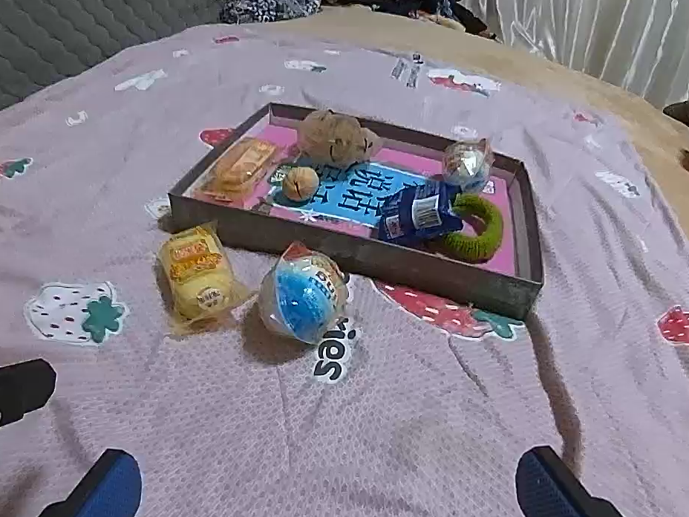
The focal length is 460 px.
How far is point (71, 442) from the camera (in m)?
0.207
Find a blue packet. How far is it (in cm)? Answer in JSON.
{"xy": [416, 215], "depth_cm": 35.0}
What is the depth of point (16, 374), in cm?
13.0
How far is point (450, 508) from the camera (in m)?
0.208
